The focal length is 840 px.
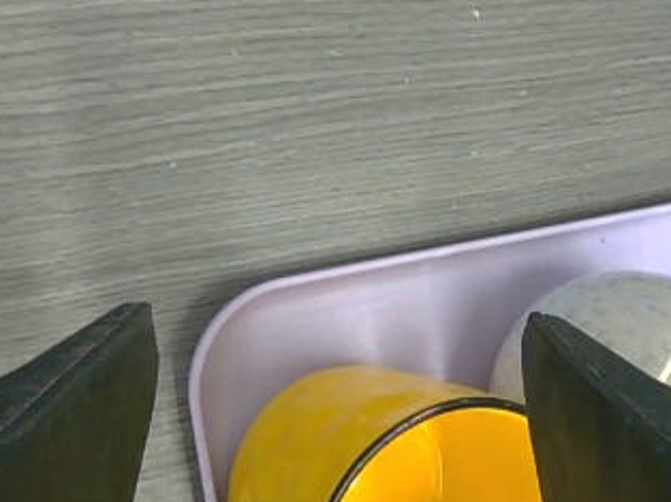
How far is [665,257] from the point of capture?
1.127ft

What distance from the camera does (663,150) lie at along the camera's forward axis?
0.35 meters

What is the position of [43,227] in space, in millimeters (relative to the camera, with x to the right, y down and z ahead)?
(-88, -7, 254)

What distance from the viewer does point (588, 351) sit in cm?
12.0

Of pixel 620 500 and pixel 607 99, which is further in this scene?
pixel 607 99

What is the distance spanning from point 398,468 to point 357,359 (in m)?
0.04

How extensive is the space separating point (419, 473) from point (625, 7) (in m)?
0.20

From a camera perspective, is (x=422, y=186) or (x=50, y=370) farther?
(x=422, y=186)

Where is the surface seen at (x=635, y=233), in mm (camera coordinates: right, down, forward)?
(122, -7, 337)

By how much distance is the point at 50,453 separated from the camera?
97 mm

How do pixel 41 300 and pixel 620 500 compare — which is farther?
pixel 41 300

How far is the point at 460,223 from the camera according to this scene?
1.013 ft

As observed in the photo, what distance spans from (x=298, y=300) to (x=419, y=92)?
0.09 meters

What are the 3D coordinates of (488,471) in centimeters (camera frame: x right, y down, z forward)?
(4.7, 6.8, 25.9)

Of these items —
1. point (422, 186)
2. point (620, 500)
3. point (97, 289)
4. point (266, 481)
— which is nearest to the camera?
point (620, 500)

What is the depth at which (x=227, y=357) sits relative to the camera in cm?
27.2

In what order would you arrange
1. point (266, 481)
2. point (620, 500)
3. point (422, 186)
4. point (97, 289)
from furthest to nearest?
point (422, 186)
point (97, 289)
point (266, 481)
point (620, 500)

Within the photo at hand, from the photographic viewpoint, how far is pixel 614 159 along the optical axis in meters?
0.34

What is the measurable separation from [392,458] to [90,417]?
0.597 feet

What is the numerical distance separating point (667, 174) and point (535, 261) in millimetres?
78

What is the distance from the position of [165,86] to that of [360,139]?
0.228 ft

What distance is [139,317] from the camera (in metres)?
0.14

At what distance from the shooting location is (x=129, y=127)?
0.864ft
